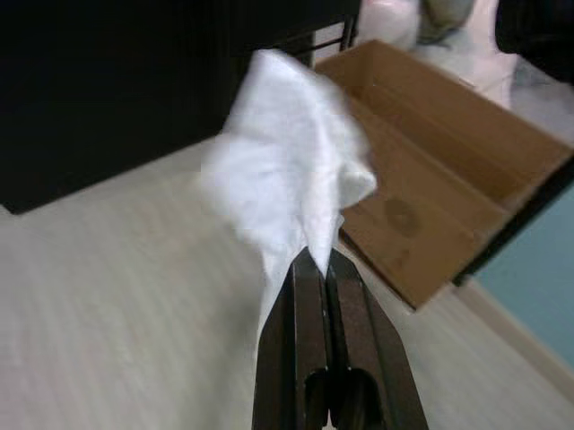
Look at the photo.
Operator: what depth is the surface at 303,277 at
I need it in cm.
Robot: 8.2 centimeters.
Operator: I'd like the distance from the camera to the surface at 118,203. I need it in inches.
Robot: 40.0 inches.
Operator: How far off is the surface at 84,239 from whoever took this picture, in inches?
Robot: 37.4 inches.
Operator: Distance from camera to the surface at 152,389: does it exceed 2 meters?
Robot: Nope.
